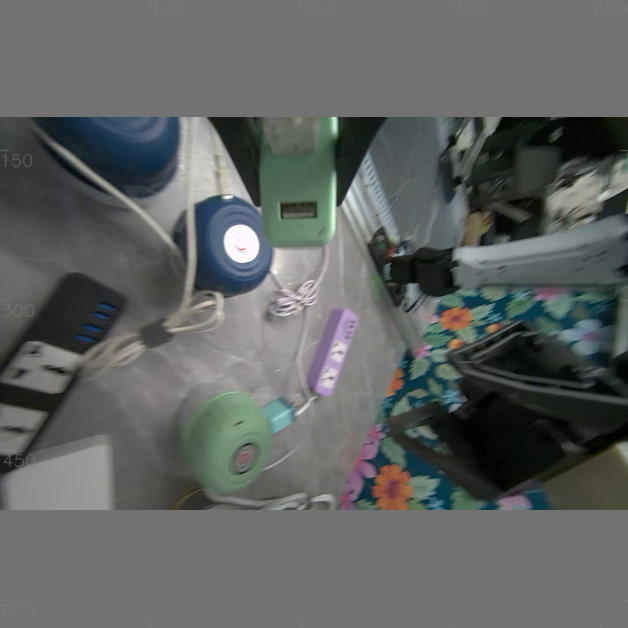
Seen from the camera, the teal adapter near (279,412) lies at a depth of 343 mm.
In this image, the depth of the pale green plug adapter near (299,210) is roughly 78 mm.
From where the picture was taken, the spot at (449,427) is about 169 mm away.
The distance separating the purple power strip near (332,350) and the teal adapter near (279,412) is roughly 142 mm.
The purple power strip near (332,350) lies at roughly 415 mm from the camera.
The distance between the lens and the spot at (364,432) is 584 mm.
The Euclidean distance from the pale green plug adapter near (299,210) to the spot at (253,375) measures 305 mm.
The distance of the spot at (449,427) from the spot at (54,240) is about 373 mm.
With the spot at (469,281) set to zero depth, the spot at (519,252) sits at -57 mm.
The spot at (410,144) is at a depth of 549 mm.
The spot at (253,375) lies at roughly 348 mm from the camera.
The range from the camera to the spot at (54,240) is 202 mm.
